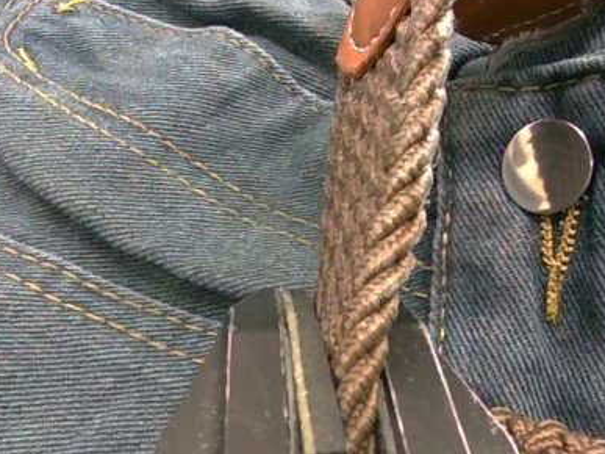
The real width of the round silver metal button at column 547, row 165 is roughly 14mm.
